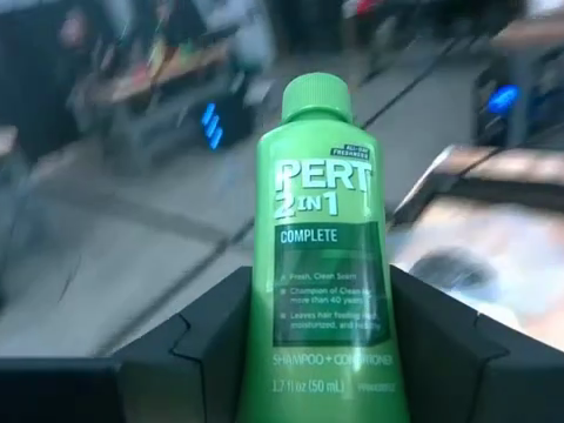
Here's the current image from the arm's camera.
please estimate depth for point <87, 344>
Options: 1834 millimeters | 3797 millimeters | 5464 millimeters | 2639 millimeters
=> 1834 millimeters
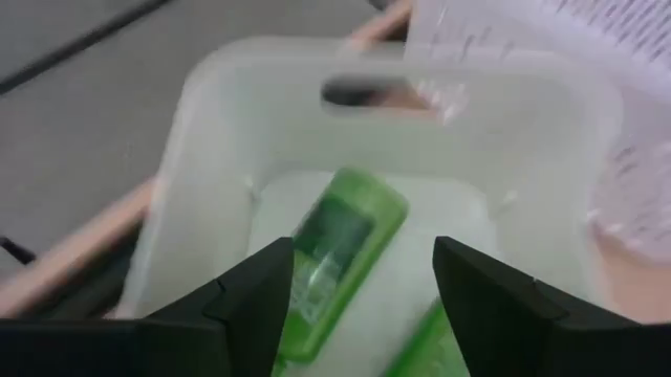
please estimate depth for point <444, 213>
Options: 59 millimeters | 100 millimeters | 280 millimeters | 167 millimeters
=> 167 millimeters
